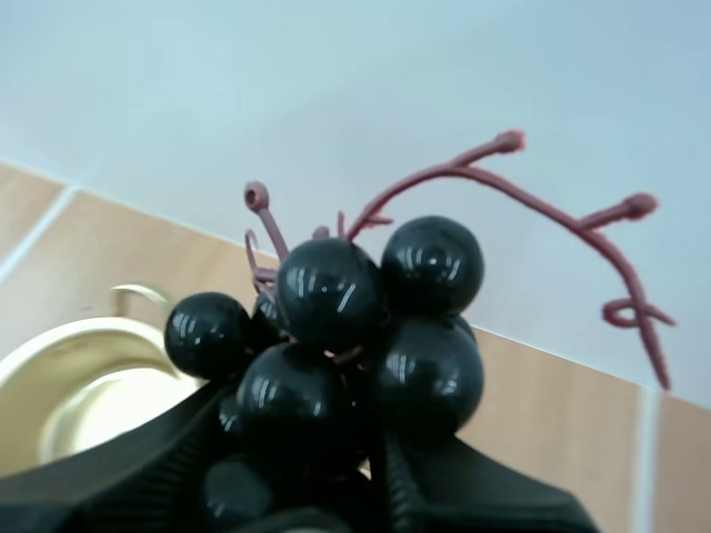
Tell me the distance between the camera and the spot at (42, 126). Answer in centimeters.
Approx. 38.4 centimeters.
Range to the spot at (398, 416)? Answer in centimeters.
Approx. 8.1 centimeters.
What is the depth value of the spot at (512, 180)? Answer in centimeters.
Approx. 22.5 centimeters.
Please report the distance between the lens and the spot at (606, 38). Answer in centimeters.
Approx. 15.1 centimeters.
